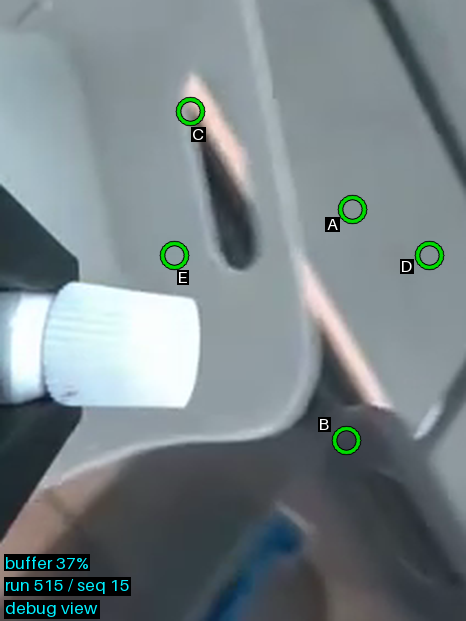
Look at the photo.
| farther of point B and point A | point A |
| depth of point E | 0.220 metres |
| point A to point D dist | 0.293 metres |
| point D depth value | 1.811 metres |
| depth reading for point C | 0.213 metres |
